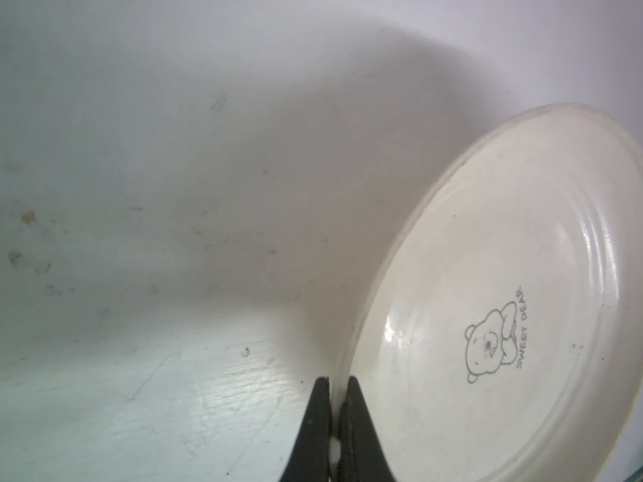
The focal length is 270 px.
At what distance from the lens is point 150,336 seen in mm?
122

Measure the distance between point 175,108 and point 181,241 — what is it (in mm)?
53

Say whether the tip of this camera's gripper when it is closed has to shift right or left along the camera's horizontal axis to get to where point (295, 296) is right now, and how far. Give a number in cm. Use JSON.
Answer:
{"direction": "left", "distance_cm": 2.0}

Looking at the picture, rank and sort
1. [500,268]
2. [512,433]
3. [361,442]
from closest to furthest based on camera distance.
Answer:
[361,442], [500,268], [512,433]

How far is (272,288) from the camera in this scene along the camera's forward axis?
140 mm

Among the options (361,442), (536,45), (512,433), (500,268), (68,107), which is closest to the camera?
(361,442)

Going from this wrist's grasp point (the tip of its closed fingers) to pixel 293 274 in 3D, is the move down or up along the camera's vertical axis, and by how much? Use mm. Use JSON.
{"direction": "up", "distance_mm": 33}

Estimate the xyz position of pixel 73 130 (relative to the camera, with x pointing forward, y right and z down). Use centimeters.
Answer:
(10.7, -9.3, -3.9)

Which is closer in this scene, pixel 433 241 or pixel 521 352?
pixel 433 241

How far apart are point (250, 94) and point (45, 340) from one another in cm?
12.3

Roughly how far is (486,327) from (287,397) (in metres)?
0.110

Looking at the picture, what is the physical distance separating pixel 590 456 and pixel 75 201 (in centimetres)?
28.4

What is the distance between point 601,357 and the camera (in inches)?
6.01

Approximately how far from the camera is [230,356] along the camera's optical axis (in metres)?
0.136

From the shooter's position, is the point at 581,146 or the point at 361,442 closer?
the point at 361,442

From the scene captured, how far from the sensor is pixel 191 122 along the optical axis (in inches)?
4.75

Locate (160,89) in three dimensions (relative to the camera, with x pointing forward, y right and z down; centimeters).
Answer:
(11.6, -6.6, -5.9)

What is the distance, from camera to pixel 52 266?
0.352 ft

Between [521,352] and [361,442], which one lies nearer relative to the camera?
[361,442]

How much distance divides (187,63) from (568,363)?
0.824ft

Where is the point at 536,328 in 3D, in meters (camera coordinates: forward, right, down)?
(0.144, 0.121, 0.046)

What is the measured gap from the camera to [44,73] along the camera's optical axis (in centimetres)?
10.3

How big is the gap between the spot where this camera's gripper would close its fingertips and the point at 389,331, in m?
0.034

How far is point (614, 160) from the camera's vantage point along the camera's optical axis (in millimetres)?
122

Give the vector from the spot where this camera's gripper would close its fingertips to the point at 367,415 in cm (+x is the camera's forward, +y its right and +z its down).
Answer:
(-2.1, 0.7, -0.4)

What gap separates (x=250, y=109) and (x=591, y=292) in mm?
210

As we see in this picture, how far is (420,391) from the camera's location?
0.127m
